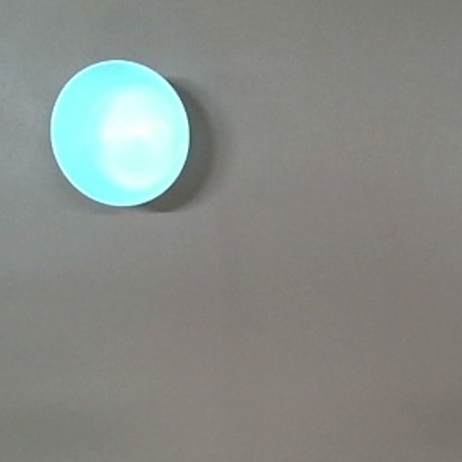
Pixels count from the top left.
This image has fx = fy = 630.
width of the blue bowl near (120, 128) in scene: 11.8 cm.
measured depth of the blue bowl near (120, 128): 56.6 cm.
